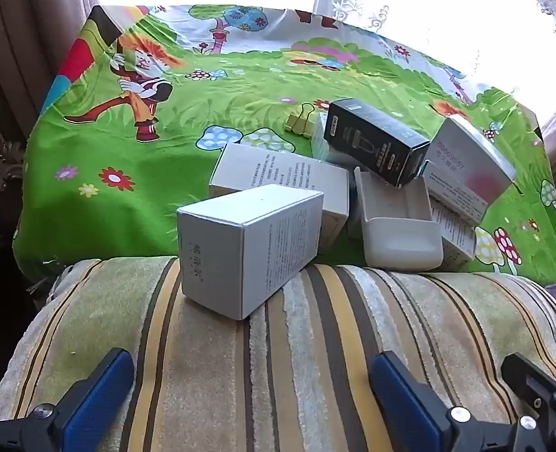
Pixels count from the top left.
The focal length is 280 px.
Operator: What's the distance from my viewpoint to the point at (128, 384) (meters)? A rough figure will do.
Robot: 0.09
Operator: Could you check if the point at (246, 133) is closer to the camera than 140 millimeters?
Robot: No.
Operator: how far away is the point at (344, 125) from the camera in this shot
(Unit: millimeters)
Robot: 232
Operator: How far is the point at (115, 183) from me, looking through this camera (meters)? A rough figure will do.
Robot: 0.23
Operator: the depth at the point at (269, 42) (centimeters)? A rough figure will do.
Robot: 53
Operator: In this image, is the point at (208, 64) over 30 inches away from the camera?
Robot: No.
